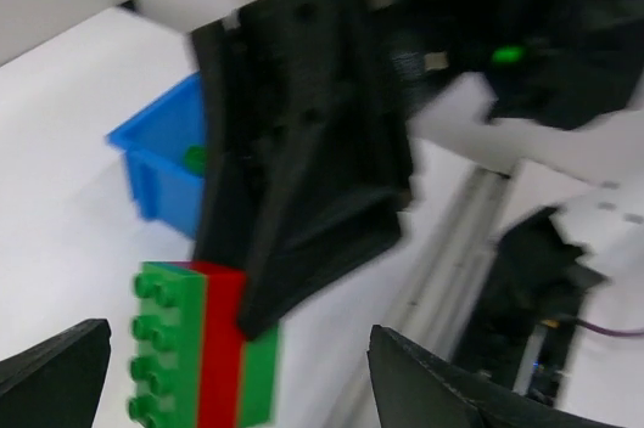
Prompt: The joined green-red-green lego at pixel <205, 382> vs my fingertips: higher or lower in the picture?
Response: In the picture, the joined green-red-green lego at pixel <205, 382> appears lower than the fingertips.

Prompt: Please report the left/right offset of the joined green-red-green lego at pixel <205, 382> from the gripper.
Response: For the joined green-red-green lego at pixel <205, 382>: 1.2 cm to the left.

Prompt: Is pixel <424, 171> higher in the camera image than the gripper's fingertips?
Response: Yes.

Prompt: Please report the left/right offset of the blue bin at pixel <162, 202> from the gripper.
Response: For the blue bin: 10.3 cm to the left.

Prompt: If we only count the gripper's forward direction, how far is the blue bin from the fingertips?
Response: 33.2 cm from the fingertips.

